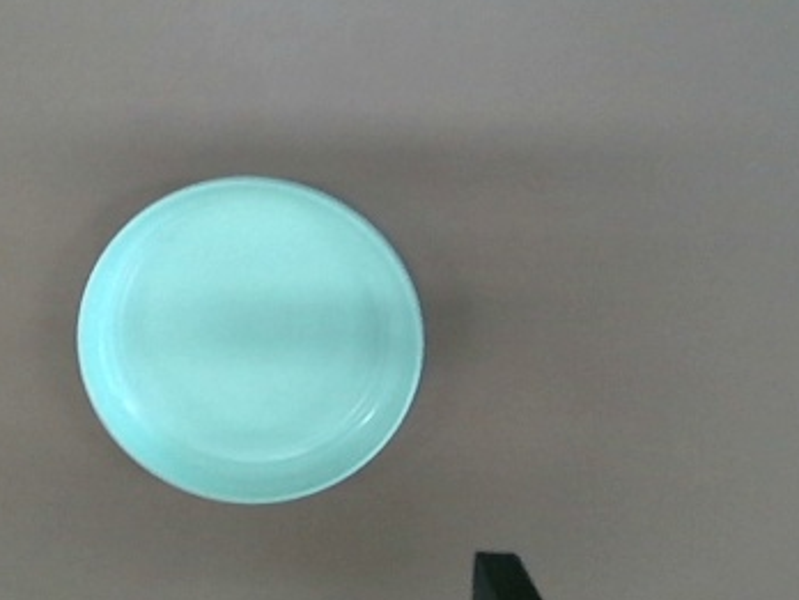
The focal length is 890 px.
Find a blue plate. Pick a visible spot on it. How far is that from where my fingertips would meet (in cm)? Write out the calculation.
Where the fingertips would meet: at (220, 573), depth ≈ 16.4 cm
Blue plate: at (251, 316), depth ≈ 53.0 cm
Forward = object depth - fingertip depth = 53.0 - 16.4 = 36.6 cm
Right of the fingertips ≈ -0.6 cm
Down from the fingertips ≈ -2.0 cm
Total distance = √(forward² + right² + down²) = √(36.6² + (-0.6)² + (-2.0)²) = 36.7 cm
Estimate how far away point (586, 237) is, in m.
0.509
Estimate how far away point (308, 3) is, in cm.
48.6
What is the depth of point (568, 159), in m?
0.498
